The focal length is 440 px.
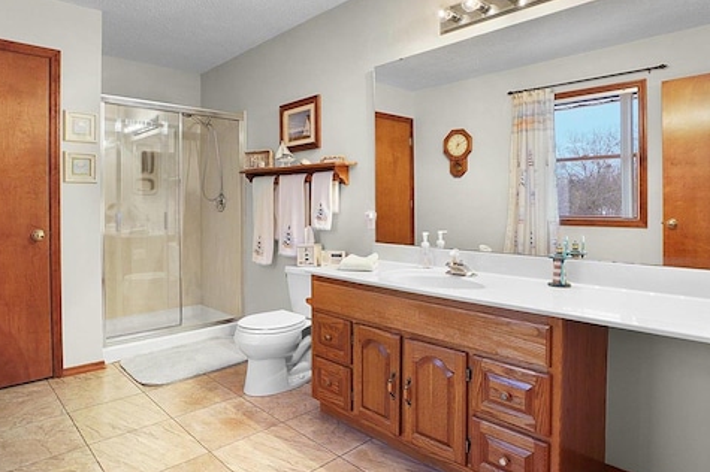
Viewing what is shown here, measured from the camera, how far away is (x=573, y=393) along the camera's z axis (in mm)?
1597

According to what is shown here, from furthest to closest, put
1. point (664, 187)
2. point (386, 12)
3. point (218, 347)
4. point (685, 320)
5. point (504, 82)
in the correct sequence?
1. point (218, 347)
2. point (386, 12)
3. point (504, 82)
4. point (664, 187)
5. point (685, 320)

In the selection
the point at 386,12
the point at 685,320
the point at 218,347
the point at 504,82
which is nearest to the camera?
the point at 685,320

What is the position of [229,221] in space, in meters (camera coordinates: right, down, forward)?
(-1.14, -0.13, 3.88)

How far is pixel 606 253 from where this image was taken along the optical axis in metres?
1.88

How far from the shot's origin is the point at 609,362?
1.88 metres

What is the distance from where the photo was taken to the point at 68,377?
2.81m

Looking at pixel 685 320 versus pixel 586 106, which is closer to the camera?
pixel 685 320

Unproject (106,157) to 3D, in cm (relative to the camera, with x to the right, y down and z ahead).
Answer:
(-204, -64, 339)

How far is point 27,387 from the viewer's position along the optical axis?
2.63 m

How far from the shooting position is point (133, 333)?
3394 mm

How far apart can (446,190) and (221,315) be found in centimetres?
254

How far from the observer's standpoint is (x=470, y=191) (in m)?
2.27

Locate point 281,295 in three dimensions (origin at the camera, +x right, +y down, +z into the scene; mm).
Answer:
(-584, 454, 3436)

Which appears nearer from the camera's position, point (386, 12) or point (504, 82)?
point (504, 82)

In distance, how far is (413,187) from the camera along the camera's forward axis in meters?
2.51

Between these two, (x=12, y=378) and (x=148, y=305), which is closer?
(x=12, y=378)

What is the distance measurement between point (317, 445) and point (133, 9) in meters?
2.90

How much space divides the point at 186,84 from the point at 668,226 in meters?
4.04

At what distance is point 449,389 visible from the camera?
179 centimetres

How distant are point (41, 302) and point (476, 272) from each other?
2.66 meters

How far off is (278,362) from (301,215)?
100 cm

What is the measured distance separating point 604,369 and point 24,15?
363 centimetres
